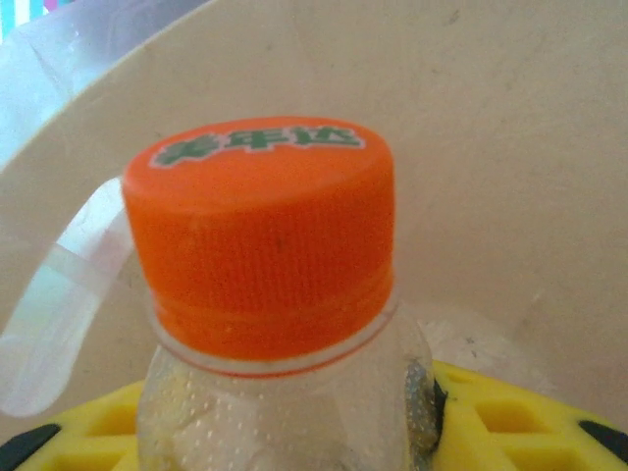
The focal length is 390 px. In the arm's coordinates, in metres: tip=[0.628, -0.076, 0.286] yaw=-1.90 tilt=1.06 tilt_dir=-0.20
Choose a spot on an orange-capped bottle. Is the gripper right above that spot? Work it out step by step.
Orange-capped bottle: at (262, 218)
Spot straight below the gripper: (315, 382)
Error right in the picture: about 0.007 m (measured parallel to the ground, though from here the point appears left of the landing spot)
Error up in the picture: about 0.008 m
Picture right, in the arm's axes = (cos(yaw), sin(yaw)) = (cos(-1.90), sin(-1.90)) = (-0.323, -0.946)
Picture up, in the arm's axes = (-sin(yaw), cos(yaw)) = (0.946, -0.323)
Move = error right * picture right + error up * picture up = 0.007 * (-0.323, -0.946) + 0.008 * (0.946, -0.323) = (0.005, -0.009) m
Target = tip + move = (0.628, -0.076) + (0.005, -0.009) = (0.633, -0.085) m
Distance to move = sqrt(0.005^2 + (-0.009)^2) = 0.010 m
Lined up (within 0.02 m)? 0.010 < 0.02, so yes
